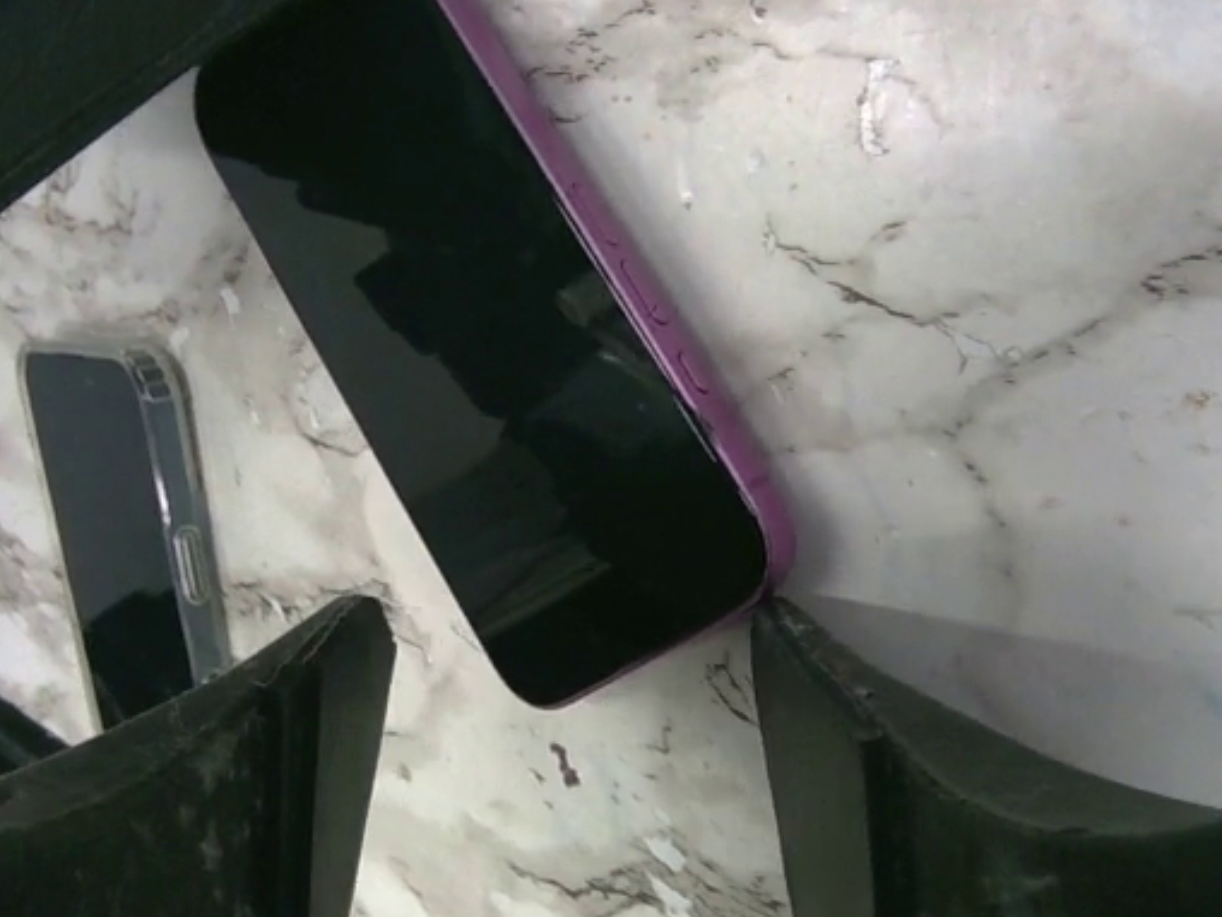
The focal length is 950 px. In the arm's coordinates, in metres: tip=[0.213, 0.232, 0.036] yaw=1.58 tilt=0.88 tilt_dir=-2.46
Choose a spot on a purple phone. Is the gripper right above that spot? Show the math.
Purple phone: at (564, 448)
Spot straight below the gripper: (609, 601)
Offset right in the image: about -0.009 m
Offset up in the image: about 0.025 m
Image right, in the arm's axes = (cos(yaw), sin(yaw)) = (cos(1.58), sin(1.58)) = (-0.009, 1.000)
Image up, in the arm's axes = (-sin(yaw), cos(yaw)) = (-1.000, -0.009)
Move = offset right * image right + offset up * image up = -0.009 * (-0.009, 1.000) + 0.025 * (-1.000, -0.009) = (-0.025, -0.009) m
Target = tip + move = (0.213, 0.232) + (-0.025, -0.009) = (0.188, 0.223) m
Length of the move = sqrt((-0.025)^2 + (-0.009)^2) = 0.027 m
Lined up (within 0.02 m)? 0.027 >= 0.02, so no
